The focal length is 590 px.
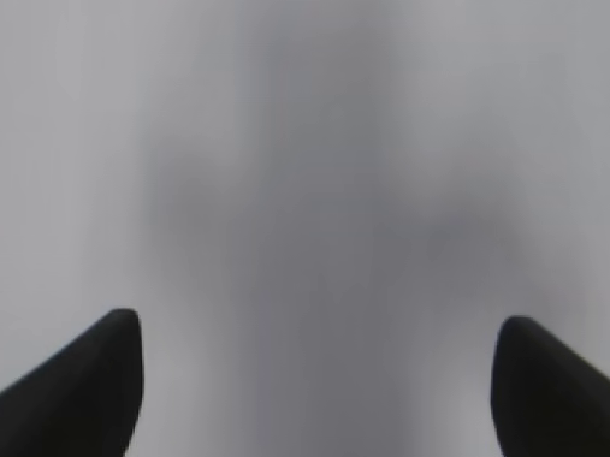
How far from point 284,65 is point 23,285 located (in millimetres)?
125

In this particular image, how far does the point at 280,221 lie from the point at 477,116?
0.075 m

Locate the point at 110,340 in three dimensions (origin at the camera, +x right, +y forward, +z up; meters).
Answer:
(-0.034, 0.104, -0.019)

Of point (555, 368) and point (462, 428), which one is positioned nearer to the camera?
point (555, 368)

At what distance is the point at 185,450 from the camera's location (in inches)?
7.88

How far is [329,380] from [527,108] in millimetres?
109

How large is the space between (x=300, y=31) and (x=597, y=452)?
16.9 centimetres

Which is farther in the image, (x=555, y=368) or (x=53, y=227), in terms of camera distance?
(x=53, y=227)

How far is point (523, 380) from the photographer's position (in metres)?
0.107

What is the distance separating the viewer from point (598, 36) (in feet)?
0.611

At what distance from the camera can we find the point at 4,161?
0.229 meters

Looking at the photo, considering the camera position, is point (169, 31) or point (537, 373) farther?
point (169, 31)

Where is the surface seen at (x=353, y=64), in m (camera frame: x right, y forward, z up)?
(0.017, 0.205, 0.058)

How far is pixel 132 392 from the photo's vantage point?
0.118 meters

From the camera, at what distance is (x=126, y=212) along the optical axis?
214mm

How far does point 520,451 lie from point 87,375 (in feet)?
0.250

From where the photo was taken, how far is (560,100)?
187mm

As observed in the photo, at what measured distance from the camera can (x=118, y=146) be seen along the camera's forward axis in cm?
21.8

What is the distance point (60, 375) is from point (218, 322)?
0.111 m

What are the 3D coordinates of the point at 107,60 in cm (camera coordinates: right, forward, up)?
(-7.5, 22.3, 6.4)

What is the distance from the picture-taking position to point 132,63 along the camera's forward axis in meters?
0.221
